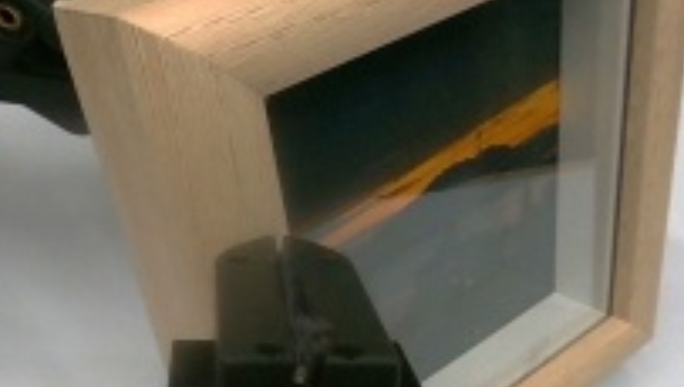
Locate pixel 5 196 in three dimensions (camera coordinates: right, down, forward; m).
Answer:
(-0.105, 0.000, 0.216)

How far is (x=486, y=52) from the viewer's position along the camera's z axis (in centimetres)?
13.6

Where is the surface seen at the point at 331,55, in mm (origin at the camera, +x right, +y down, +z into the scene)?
(-2, -18, 100)

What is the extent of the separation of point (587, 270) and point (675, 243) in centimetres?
7.1

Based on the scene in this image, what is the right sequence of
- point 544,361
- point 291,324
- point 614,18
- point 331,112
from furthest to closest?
point 544,361 > point 614,18 > point 331,112 > point 291,324

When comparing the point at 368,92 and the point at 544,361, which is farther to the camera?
the point at 544,361

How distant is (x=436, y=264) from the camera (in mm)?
154

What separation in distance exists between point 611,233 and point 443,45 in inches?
3.28

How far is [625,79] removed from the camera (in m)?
0.164

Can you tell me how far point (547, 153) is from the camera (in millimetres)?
170

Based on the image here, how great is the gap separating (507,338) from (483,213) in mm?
34

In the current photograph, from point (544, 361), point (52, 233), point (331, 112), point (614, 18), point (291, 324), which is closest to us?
point (291, 324)

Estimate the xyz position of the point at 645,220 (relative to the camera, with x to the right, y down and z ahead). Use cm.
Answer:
(6.8, 0.7, 18.4)

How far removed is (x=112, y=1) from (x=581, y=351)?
14.1cm

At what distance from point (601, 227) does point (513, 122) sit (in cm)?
4.4

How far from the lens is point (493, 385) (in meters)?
0.171

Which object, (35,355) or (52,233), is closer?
(35,355)

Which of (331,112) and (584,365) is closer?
(331,112)

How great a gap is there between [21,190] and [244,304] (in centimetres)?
16.2

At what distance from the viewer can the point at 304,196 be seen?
0.113m

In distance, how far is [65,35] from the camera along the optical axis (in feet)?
0.325

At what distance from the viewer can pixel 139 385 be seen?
7.05 inches

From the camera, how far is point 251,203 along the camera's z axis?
0.097 metres
